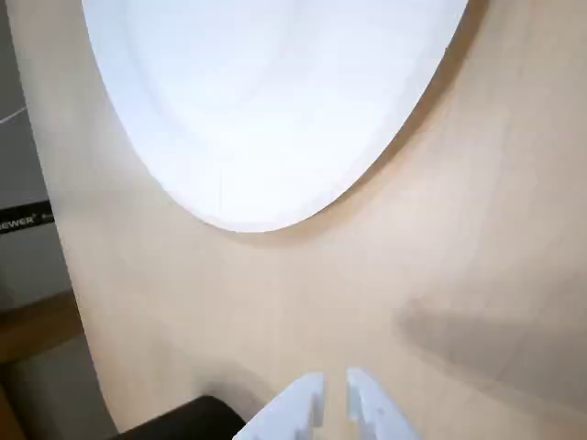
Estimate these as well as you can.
[request] Estimate depth: point (487, 83). Answer in centimetres. Tell me briefly.
[reply] 7.7 centimetres, roughly.
[request] Could you check which is nearer to the camera, point (460, 349) or point (506, 60)? Tell me briefly.
[reply] point (506, 60)
[request] how far is it point (570, 186) to point (515, 268)
Answer in centimetres. Tell me briefly.
[reply] The distance is about 2.4 centimetres.
